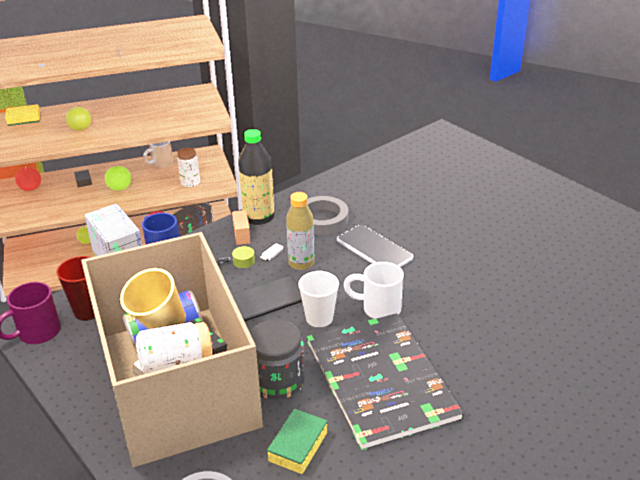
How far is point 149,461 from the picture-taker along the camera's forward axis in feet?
3.837

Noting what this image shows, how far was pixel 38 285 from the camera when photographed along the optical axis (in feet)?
4.559

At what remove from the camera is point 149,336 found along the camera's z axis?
1118mm

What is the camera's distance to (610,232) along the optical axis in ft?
5.299

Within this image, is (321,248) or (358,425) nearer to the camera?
(358,425)

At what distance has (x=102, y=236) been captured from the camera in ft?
4.476

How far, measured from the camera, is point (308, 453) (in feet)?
3.771

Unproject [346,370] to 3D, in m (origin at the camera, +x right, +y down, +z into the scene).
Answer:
(0.043, 0.212, 1.295)

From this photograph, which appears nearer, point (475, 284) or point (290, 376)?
point (290, 376)

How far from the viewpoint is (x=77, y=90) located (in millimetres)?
3709

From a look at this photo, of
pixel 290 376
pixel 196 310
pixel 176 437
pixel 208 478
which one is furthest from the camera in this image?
pixel 196 310

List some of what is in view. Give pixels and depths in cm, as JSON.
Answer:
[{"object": "cup", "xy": [319, 305], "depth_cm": 136.2}, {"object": "jar", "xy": [172, 346], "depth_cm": 111.9}]

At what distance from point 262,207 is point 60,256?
1.256 metres

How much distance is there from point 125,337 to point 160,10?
11.599 feet

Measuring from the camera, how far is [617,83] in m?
3.668

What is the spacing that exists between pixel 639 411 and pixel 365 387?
425 mm

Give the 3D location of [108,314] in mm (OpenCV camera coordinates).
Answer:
(-362, 128, 1363)

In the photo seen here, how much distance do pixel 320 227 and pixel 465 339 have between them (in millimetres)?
402
